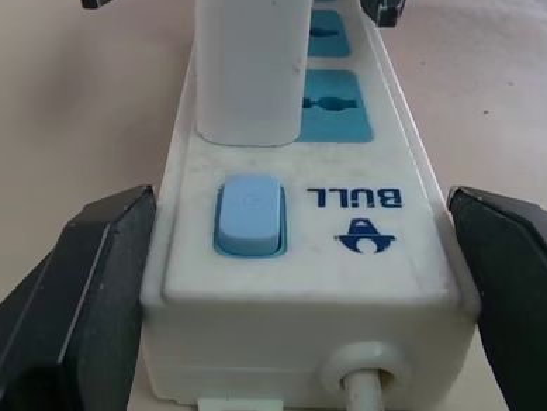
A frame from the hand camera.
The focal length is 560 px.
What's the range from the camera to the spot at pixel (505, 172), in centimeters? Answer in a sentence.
It's about 17.0cm away.

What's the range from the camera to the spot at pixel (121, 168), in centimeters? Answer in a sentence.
It's about 15.6cm away.

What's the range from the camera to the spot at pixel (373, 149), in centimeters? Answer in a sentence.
It's about 12.2cm away.

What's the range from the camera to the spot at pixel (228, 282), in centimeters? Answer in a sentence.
It's about 9.0cm away.

